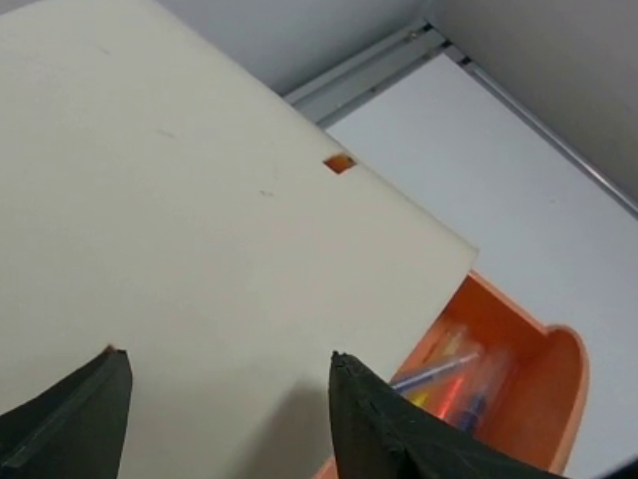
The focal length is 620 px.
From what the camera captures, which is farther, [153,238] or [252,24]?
[252,24]

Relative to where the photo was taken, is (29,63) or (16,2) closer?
(29,63)

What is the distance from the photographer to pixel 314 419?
15.3 cm

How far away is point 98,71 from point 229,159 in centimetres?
4.9

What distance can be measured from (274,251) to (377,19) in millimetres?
555

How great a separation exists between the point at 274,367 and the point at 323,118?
1.528ft

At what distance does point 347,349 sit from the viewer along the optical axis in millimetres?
164

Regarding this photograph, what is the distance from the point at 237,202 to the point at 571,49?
0.640 meters

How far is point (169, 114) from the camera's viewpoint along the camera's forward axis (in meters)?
0.189

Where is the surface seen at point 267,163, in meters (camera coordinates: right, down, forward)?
(-0.017, -0.024, 0.194)

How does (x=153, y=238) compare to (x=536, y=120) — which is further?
(x=536, y=120)

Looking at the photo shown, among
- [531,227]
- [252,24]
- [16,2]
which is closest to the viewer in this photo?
[16,2]

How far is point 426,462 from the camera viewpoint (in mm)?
81

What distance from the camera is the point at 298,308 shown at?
16.6 cm

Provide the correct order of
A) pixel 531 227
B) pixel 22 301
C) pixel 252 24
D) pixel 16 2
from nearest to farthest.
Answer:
1. pixel 22 301
2. pixel 16 2
3. pixel 252 24
4. pixel 531 227

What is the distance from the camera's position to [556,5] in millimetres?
701

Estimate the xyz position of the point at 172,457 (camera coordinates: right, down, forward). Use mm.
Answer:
(-35, 53, 143)

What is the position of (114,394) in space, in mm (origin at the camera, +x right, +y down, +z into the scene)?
(-46, 34, 131)

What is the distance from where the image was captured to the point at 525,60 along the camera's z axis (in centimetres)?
75.1

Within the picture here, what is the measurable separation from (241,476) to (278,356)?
31 millimetres

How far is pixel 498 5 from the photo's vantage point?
2.418ft

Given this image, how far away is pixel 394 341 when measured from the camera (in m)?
0.171
